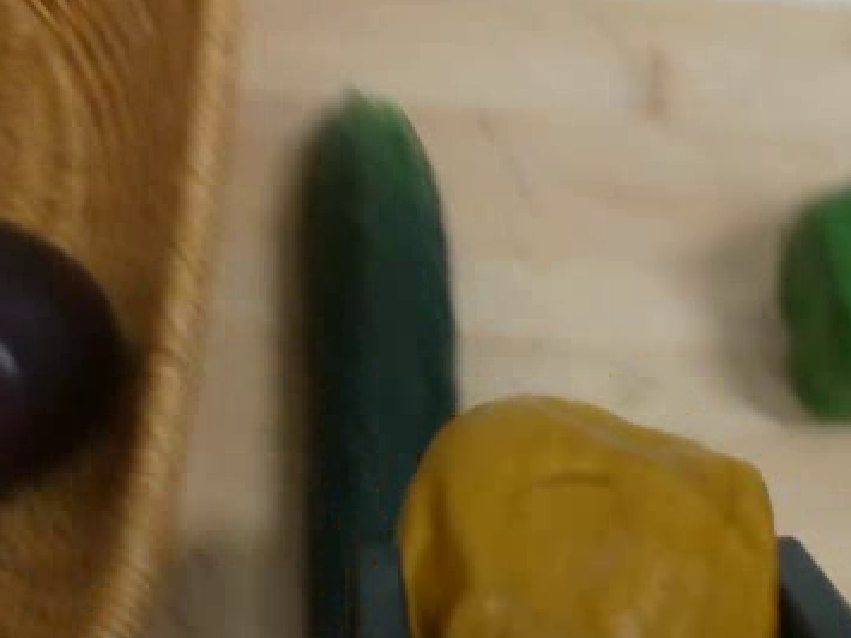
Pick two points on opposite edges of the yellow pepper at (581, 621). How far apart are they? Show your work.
Physical size ≈ 4.2 cm
Edges: (413, 631), (774, 611)
Apparent size = sqrt((774 - 413)^2 + (631 - 611)^2) = 362 px
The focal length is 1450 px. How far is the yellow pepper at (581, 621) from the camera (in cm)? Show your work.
Distance = focal length * physical size / apparent size = 1450 * 4.2 / 362 = 16.8 cm
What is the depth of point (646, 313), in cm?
40.3
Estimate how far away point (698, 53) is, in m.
0.43
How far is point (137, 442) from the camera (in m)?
0.31
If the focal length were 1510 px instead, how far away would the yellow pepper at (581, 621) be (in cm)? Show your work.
Distance = focal length * physical size / apparent size = 1510 * 4.2 / 362 = 17.5 cm
